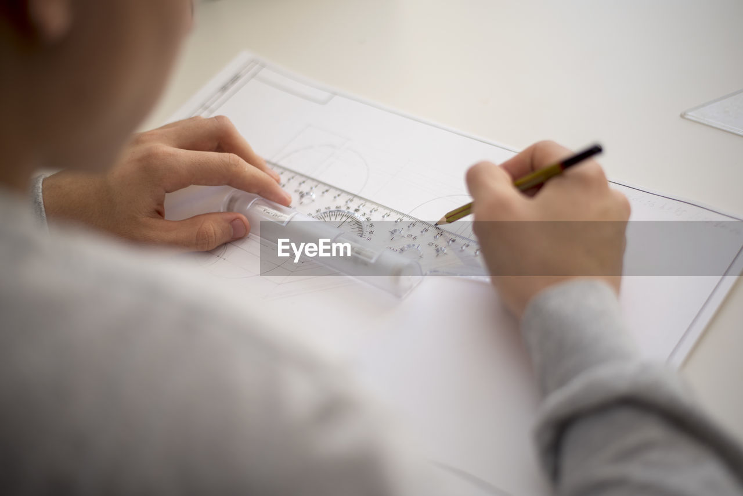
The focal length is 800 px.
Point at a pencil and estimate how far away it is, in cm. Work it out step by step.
Location: (529, 182)
Opposite edges: (434, 225), (600, 147)
Apparent size = sqrt((600 - 434)**2 + (225 - 147)**2) = 183 px
True size ~ 10.9 cm
Distance = focal length * true size / apparent size = 800 * 10.9 / 183 = 47.7 cm
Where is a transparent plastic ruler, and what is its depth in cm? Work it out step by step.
Location: (385, 226)
Opposite edges: (269, 164), (486, 270)
Apparent size = sqrt((486 - 269)**2 + (270 - 164)**2) = 242 px
True size ~ 16.2 cm
Distance = focal length * true size / apparent size = 800 * 16.2 / 242 = 53.6 cm
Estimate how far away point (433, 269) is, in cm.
51.3
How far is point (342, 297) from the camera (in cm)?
50.2
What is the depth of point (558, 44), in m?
0.663
